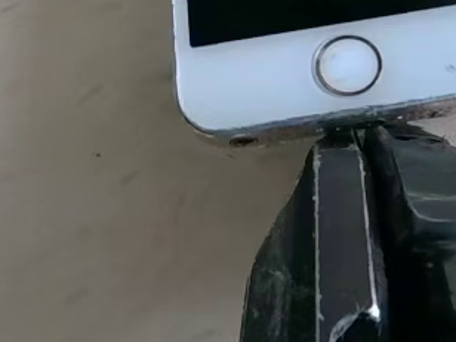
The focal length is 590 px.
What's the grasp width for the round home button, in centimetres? 1.1 cm
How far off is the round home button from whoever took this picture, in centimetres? 9.9 cm
